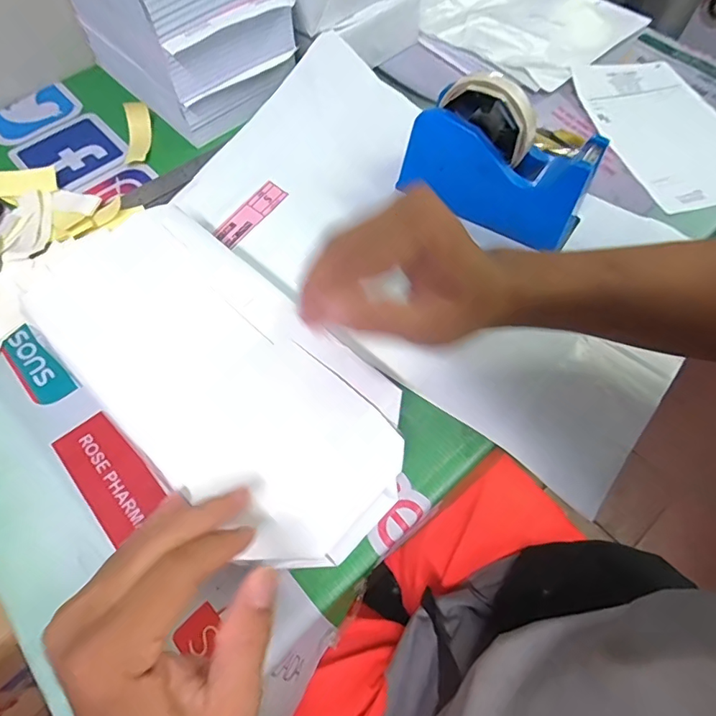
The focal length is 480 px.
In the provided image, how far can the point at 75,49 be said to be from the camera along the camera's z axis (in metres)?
0.54

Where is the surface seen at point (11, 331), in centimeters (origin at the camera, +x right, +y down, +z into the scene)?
(-28.2, -2.1, 38.7)

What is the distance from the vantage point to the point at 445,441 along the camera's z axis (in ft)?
1.14

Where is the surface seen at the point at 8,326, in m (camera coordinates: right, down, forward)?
(-0.285, -0.025, 0.387)

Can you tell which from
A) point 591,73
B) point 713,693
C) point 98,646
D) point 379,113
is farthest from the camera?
point 591,73

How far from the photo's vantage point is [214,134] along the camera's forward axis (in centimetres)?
50.0

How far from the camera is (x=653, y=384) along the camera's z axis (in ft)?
1.27

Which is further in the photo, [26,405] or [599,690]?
[26,405]

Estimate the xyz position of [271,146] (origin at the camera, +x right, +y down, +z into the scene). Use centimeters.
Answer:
(-8.4, -20.4, 47.4)

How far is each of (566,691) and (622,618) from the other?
0.06m

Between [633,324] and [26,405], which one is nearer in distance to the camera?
[633,324]

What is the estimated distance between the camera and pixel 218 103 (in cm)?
48.9

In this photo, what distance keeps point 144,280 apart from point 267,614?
0.24 meters

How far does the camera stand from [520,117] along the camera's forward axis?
0.38 metres

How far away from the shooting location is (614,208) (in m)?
0.47

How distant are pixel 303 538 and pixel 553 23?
0.65m

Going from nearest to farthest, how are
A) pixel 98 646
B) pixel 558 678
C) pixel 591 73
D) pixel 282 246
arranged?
pixel 98 646
pixel 558 678
pixel 282 246
pixel 591 73

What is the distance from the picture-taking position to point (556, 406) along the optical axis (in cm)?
36.9

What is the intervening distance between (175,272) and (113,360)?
7.7cm

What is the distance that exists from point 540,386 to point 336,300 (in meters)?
0.20

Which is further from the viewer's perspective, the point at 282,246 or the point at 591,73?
the point at 591,73

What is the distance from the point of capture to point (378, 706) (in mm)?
407

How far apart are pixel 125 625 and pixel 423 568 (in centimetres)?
37.7
